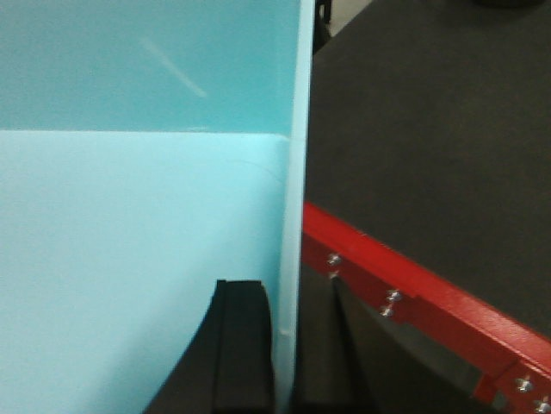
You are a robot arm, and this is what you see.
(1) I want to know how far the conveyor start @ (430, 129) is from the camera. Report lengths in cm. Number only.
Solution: 58.9
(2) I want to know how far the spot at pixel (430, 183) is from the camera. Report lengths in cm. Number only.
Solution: 53.3
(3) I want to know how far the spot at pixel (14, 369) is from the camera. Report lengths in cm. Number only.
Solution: 17.5
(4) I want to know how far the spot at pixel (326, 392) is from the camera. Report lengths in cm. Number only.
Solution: 7.3
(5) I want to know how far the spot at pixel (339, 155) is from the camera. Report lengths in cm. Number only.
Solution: 58.3
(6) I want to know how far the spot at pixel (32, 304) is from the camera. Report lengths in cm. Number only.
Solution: 19.1
